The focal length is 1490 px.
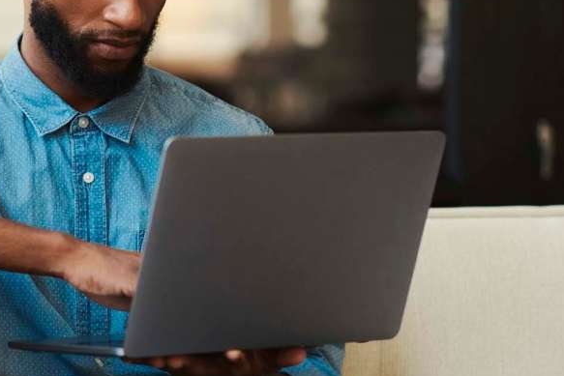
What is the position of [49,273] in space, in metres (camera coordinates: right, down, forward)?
(-0.24, 0.09, 1.52)

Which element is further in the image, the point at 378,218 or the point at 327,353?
the point at 327,353

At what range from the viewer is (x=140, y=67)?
69.5 inches

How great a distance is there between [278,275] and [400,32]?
1891mm

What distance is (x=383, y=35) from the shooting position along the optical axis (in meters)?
3.28

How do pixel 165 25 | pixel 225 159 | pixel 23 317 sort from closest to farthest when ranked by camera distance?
pixel 225 159 < pixel 23 317 < pixel 165 25

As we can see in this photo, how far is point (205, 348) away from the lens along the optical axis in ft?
4.81

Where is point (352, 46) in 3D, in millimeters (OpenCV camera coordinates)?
(154, -309, 3262)

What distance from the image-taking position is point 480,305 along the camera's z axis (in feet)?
6.63

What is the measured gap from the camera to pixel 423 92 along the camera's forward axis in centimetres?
331

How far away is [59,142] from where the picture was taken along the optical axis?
1.74 m

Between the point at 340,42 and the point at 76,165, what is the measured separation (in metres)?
1.59

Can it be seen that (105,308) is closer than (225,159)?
No

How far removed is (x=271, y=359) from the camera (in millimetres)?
1561

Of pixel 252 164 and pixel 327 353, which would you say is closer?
pixel 252 164

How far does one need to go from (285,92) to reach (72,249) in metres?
1.74

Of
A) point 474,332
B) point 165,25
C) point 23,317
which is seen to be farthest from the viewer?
point 165,25

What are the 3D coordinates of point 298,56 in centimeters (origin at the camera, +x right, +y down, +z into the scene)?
(4, -28, 322)

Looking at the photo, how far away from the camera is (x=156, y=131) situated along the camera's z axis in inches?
71.1

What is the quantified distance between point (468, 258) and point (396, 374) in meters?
0.19

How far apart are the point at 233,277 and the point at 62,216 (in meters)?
0.35

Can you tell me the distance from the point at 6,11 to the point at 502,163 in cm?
112

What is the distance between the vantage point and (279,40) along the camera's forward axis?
3206mm
